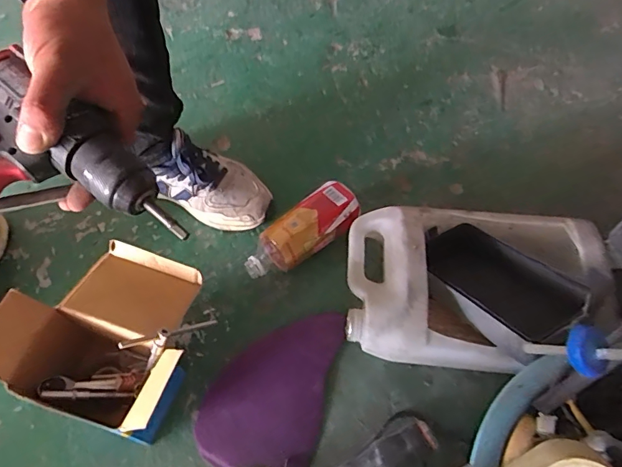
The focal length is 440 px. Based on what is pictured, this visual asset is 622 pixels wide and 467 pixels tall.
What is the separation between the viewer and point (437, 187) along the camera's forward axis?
0.747 meters

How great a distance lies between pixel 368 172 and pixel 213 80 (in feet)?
1.196

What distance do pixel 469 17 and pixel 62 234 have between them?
920 mm

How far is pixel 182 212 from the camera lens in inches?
26.65

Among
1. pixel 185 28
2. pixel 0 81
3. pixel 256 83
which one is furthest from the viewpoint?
pixel 185 28

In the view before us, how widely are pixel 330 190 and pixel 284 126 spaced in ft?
0.708

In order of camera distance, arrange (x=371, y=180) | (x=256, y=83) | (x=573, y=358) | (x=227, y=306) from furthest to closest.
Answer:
(x=256, y=83)
(x=371, y=180)
(x=227, y=306)
(x=573, y=358)

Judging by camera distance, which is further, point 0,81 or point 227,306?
point 227,306

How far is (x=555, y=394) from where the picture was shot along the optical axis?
0.429 meters

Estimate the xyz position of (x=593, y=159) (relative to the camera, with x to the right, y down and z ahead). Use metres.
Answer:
(0.457, -0.121, 0.764)

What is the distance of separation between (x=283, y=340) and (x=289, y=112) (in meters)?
0.428

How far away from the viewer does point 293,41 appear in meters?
0.929

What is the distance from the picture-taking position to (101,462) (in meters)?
0.496

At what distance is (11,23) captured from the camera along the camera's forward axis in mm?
987

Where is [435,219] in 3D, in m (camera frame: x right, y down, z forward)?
(0.163, -0.019, 0.605)

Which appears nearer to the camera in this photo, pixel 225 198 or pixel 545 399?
pixel 545 399

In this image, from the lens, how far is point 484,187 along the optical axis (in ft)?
2.453

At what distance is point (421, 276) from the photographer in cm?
52.5

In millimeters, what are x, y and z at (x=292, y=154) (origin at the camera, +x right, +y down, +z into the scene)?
(-34, -136, 756)

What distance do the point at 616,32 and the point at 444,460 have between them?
0.948 m

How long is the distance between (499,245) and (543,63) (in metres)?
0.529

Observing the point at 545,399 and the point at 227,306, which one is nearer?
the point at 545,399

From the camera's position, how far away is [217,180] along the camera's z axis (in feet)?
2.151
